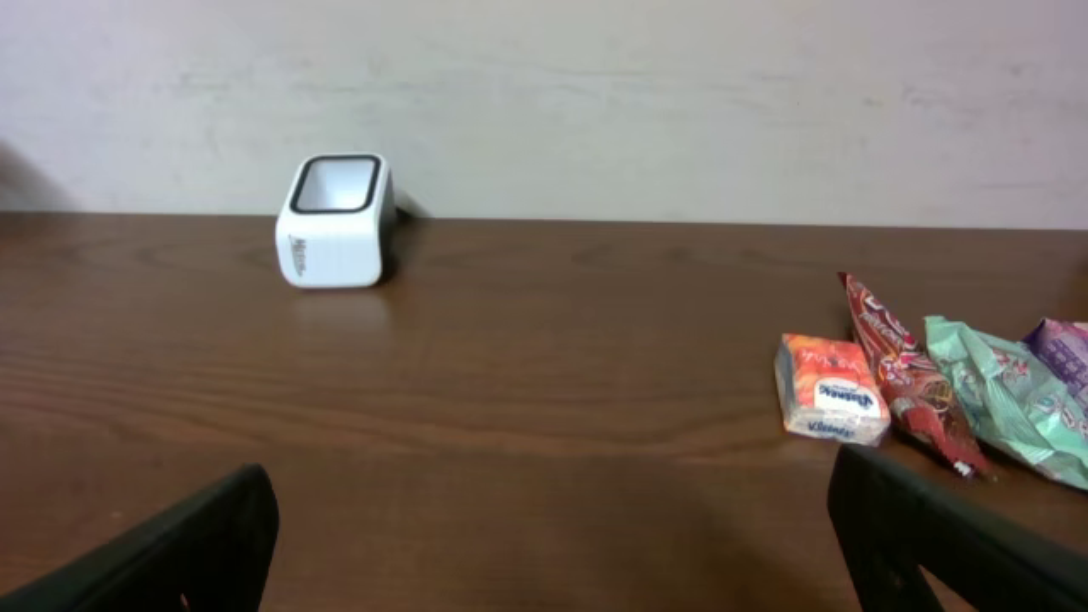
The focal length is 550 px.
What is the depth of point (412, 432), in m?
0.339
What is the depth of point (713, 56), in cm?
52.3
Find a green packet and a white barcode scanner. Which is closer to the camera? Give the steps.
Green packet: pixel (1025, 415), depth ≈ 28.9 cm
White barcode scanner: pixel (337, 215), depth ≈ 46.7 cm
Comparison: 28.9 < 46.7
Closer: green packet
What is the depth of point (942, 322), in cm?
35.9
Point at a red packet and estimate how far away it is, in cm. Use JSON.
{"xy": [915, 390], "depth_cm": 33.7}
